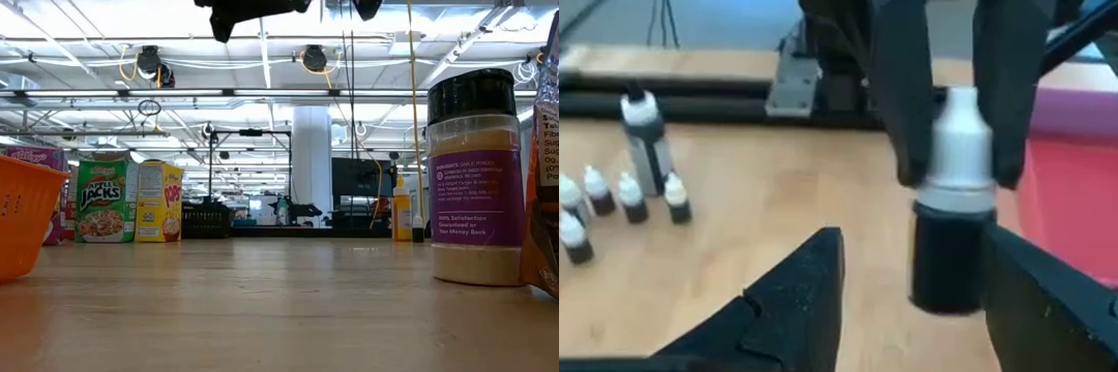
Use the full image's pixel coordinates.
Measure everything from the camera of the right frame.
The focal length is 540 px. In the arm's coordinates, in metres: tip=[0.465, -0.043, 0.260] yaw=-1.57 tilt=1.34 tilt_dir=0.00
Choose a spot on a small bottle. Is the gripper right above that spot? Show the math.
Small bottle: at (948, 237)
Spot straight below the gripper: (907, 243)
Offset right in the image ≈ 0.008 m
Offset up in the image ≈ -0.001 m
Image right, in the arm's axes = (cos(yaw), sin(yaw)) = (cos(-1.57), sin(-1.57)) = (0.001, -1.000)
Image up, in the arm's axes = (-sin(yaw), cos(yaw)) = (1.000, 0.001)
Move = offset right × image right + offset up × image up = 0.008 × (0.001, -1.000) + (-0.001) × (1.000, 0.001) = (-0.001, -0.008) m
Goal = tip + move = (0.465, -0.043) + (-0.001, -0.008) = (0.464, -0.051) m
Distance to move = √((-0.001)² + (-0.008)²) = 0.008 m
Lined up (within 0.02 m)? 0.008 < 0.02, so yes
